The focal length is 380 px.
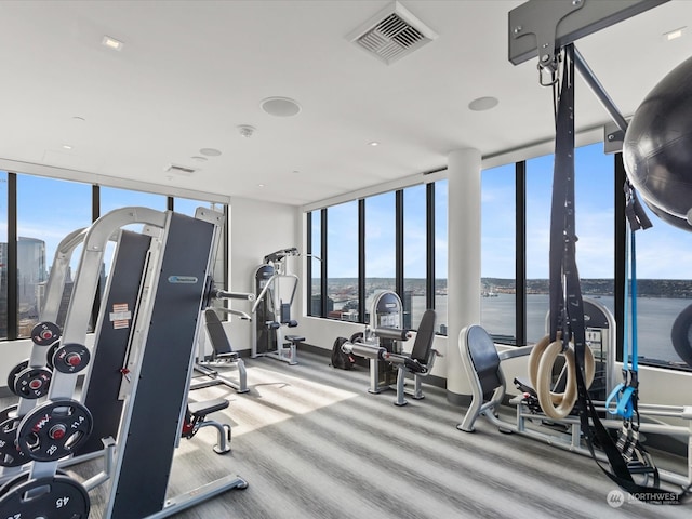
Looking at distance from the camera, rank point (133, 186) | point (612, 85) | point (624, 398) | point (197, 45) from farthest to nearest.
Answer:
point (133, 186), point (612, 85), point (197, 45), point (624, 398)

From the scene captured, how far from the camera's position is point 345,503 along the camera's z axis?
2.43 metres

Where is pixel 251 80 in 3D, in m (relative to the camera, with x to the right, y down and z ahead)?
(-0.67, -1.26, 2.69)

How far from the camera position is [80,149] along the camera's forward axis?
162 inches

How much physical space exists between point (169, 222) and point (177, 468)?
76.4 inches

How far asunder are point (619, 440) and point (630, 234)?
5.77ft

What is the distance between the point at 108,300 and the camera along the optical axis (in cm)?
286

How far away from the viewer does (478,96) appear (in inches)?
116

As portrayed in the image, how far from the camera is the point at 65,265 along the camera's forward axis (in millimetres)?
2664

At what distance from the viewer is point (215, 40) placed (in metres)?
2.23

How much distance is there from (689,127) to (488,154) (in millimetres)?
3638

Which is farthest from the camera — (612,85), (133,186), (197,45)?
(133,186)

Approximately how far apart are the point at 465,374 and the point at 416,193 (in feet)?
8.62

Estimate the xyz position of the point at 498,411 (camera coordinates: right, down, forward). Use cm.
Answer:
(159, 158, 396)

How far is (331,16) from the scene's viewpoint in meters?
2.04

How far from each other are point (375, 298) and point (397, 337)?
62cm

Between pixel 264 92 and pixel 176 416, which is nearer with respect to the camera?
pixel 176 416

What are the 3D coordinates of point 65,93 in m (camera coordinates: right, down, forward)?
(-2.10, -1.24, 2.85)

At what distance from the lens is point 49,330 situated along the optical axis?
100.0 inches

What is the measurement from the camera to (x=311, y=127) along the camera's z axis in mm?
3541

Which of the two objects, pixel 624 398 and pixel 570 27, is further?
pixel 624 398

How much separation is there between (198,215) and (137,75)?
1.14 metres

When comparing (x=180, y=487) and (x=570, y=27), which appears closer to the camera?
(x=570, y=27)
